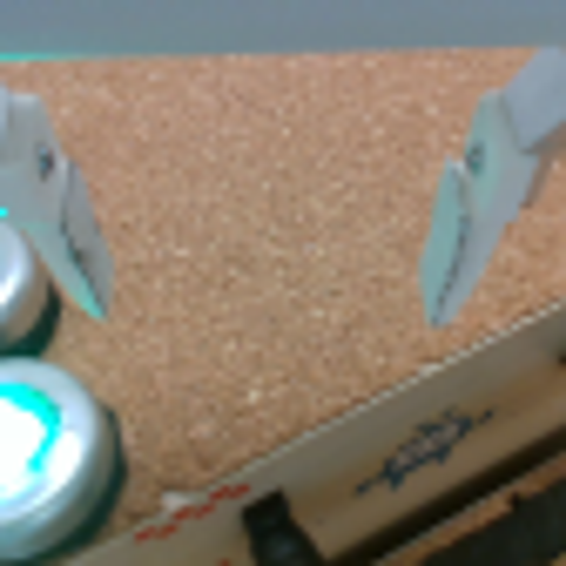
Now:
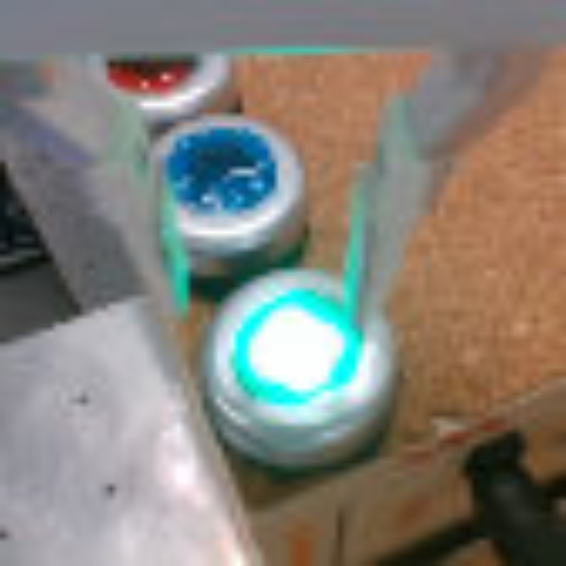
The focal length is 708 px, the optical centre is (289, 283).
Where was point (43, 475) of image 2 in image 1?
out of view
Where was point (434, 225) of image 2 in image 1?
[183, 298]
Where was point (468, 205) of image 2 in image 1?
[218, 276]
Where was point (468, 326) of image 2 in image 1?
[204, 398]
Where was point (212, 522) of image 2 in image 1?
out of view
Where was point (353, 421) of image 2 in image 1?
[45, 512]
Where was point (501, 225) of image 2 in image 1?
[248, 294]
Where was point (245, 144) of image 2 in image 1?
out of view
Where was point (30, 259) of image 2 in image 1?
out of view
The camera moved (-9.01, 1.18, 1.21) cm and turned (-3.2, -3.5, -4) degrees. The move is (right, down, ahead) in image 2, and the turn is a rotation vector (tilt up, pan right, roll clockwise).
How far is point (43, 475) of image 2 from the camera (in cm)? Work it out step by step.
Same point in image 1: out of view, so can't triangulate
Depth by eye: about 69.3 cm
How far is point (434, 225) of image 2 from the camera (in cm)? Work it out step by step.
Same point in image 1: (183, 298)
Lens distortion: small
With the camera's turn undone = (183, 298) rotated by (3.2, 3.5, 4) degrees = (227, 253)
Disparity in x = 227 - 434 = -207 px
Pixels from centre = 227 - 289 = -62 px
Depth = (focal length * move right - pixels from centre * move ahead) / disparity = (708 * (-9.01) - (-62) * 1.21) / (-207) = (-6379.08 - (-75.02)) / (-207) = -6304.06 / (-207) = 30.5 cm
